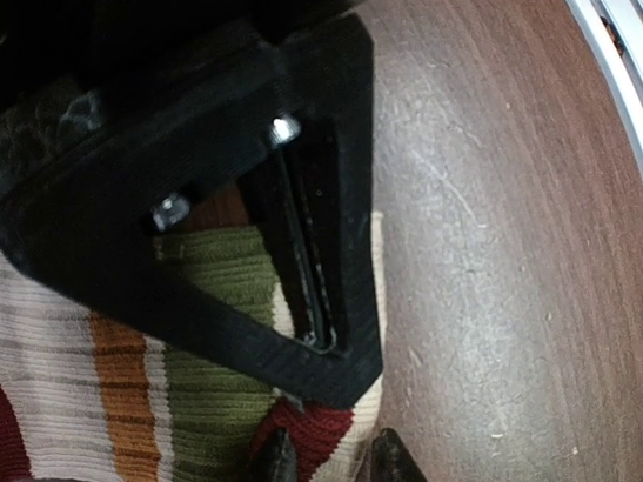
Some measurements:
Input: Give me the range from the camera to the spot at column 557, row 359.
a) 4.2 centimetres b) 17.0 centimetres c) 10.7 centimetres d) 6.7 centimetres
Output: c
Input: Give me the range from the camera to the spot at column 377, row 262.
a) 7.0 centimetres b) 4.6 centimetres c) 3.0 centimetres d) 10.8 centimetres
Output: d
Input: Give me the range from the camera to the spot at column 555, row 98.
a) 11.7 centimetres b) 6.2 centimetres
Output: a
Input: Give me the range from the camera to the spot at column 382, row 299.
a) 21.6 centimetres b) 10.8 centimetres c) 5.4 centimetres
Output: b
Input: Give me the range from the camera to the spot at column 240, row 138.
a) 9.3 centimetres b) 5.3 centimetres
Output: b
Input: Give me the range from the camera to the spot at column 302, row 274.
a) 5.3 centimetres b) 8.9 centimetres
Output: b
